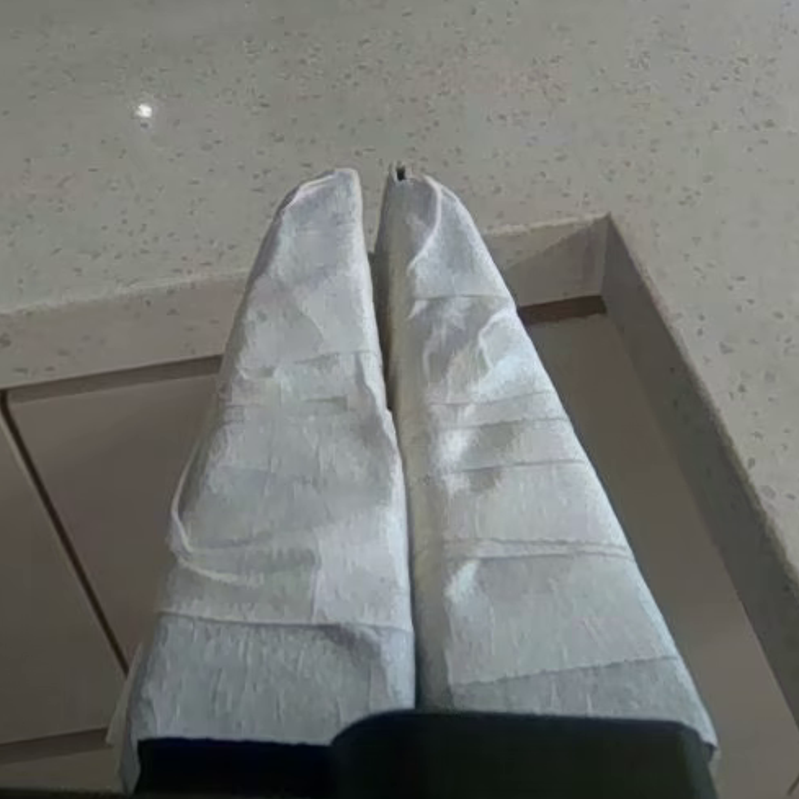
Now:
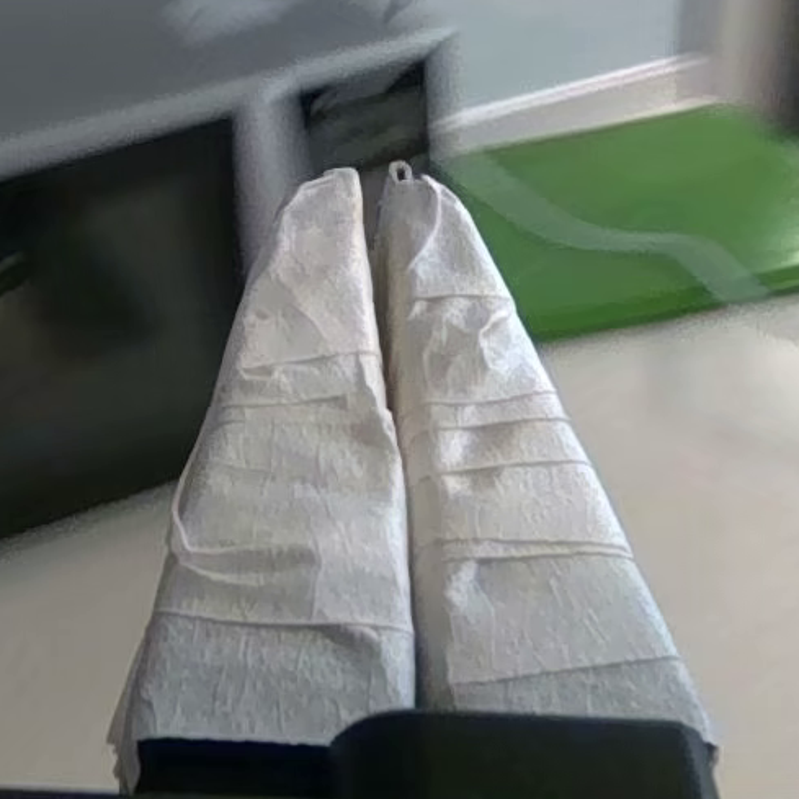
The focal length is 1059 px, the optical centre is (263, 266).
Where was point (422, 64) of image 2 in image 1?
out of view
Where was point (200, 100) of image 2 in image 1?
out of view
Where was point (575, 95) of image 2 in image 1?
out of view
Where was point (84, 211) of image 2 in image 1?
out of view
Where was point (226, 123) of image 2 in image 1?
out of view
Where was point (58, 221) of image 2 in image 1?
out of view
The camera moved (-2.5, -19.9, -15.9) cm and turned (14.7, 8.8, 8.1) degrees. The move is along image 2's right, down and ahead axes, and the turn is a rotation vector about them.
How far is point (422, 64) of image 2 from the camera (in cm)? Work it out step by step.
In image 1: out of view, so can't triangulate
Depth by eye ≈ 56.8 cm
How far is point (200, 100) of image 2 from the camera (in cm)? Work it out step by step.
In image 1: out of view, so can't triangulate
Depth by eye ≈ 55.0 cm
